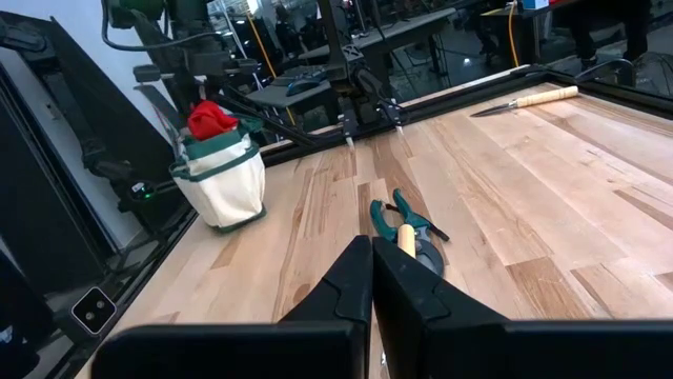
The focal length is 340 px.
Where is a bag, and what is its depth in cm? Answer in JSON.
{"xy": [218, 168], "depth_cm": 49.5}
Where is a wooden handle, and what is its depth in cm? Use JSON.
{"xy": [554, 95], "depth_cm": 58.2}
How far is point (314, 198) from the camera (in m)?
0.557
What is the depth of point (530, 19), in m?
2.461
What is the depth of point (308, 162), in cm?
71.6
